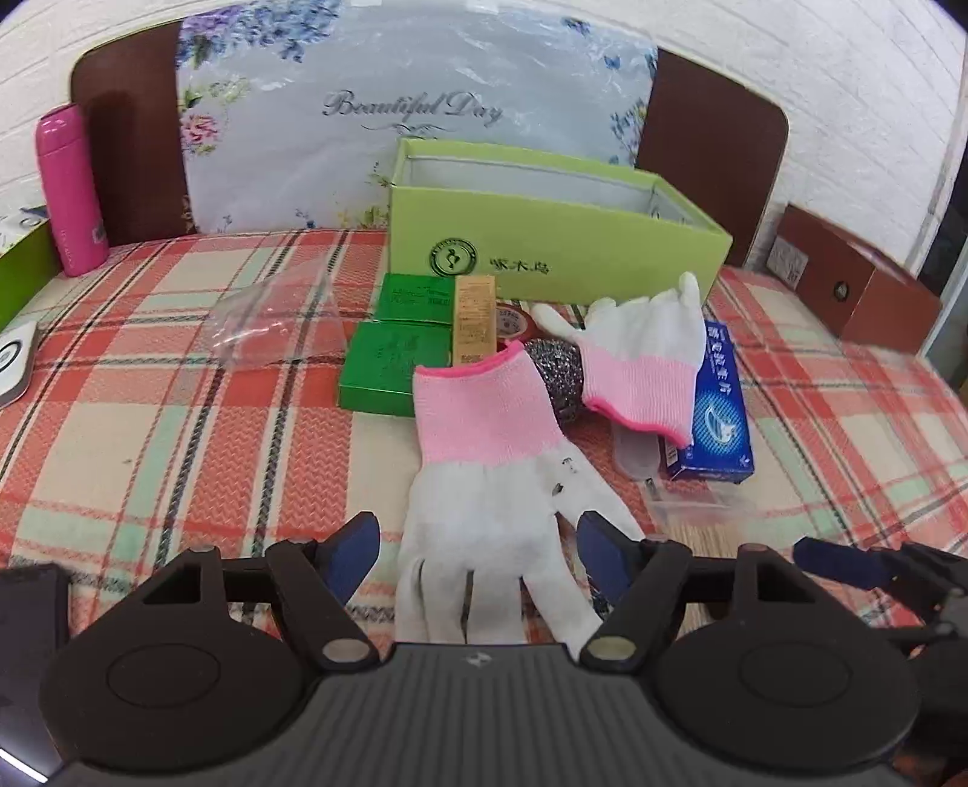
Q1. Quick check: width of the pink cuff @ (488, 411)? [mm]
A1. I'd put it at 66 millimeters.

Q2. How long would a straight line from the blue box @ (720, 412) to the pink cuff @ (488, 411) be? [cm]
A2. About 14.5 centimeters apart.

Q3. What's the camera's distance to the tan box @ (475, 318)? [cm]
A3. Close to 24.9 centimeters.

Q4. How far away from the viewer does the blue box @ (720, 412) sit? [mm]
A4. Approximately 245 millimeters.

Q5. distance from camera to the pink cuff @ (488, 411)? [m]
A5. 0.219 meters.

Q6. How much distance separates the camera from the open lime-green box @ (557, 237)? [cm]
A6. Its depth is about 30.7 centimeters.

